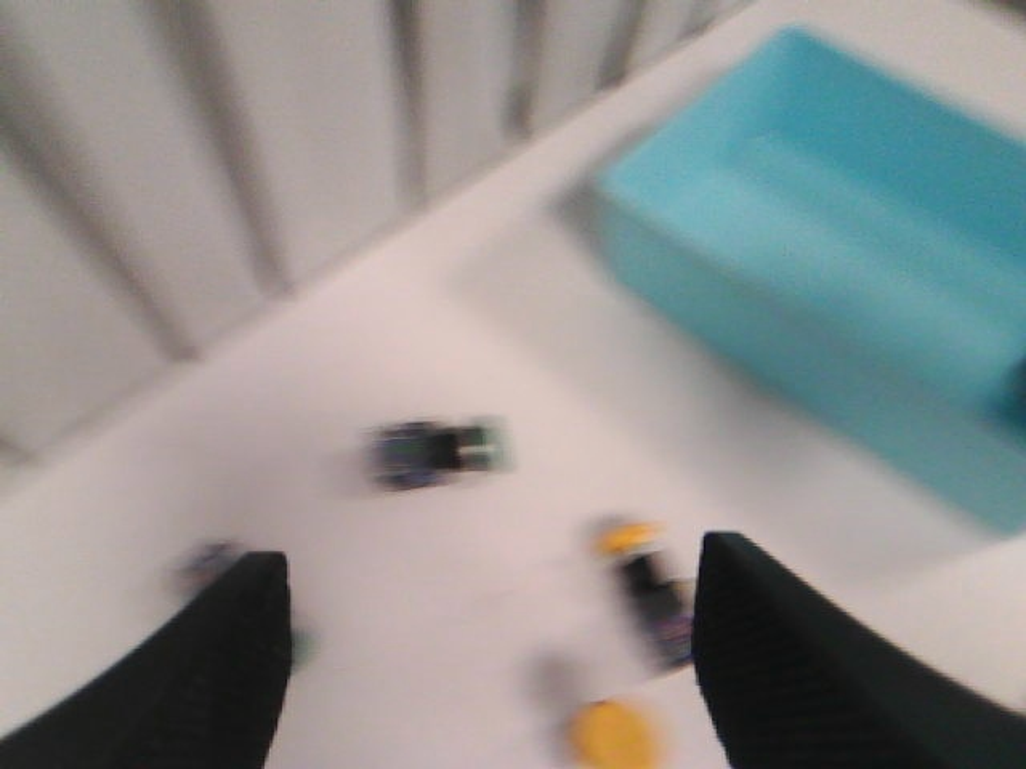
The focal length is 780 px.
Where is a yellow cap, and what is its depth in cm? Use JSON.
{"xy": [611, 736], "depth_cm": 35.0}
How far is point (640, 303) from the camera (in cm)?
56.3
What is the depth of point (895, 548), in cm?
47.2
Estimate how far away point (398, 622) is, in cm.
45.0
